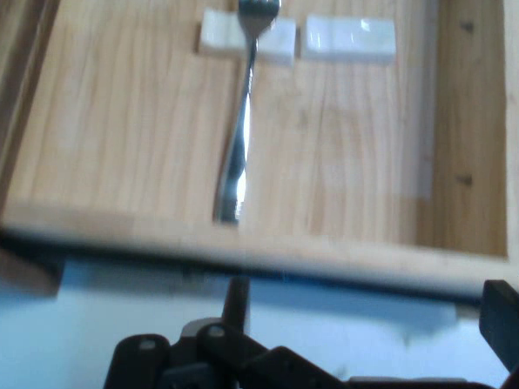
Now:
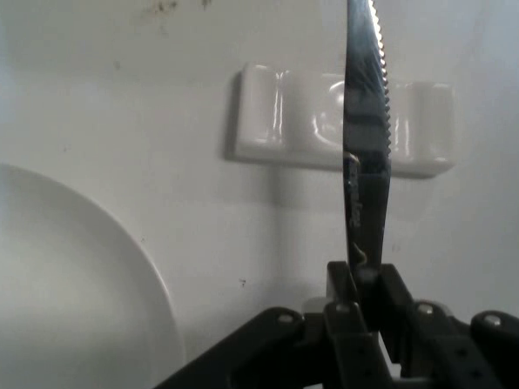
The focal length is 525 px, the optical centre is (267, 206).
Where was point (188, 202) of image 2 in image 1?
out of view
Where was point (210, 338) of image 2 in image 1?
out of view
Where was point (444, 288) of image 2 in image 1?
out of view
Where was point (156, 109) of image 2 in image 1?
out of view
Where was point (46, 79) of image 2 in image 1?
out of view
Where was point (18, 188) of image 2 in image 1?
out of view
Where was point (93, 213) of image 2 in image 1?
out of view
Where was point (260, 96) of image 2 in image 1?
out of view
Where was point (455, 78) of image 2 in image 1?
out of view
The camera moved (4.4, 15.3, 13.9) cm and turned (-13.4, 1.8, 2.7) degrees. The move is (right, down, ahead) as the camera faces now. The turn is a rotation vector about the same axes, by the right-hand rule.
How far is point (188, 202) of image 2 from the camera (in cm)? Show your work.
In image 1: out of view, so can't triangulate
Estimated depth ≈ 24.2 cm
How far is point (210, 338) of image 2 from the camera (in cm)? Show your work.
In image 1: out of view, so can't triangulate
Estimated depth ≈ 23.9 cm
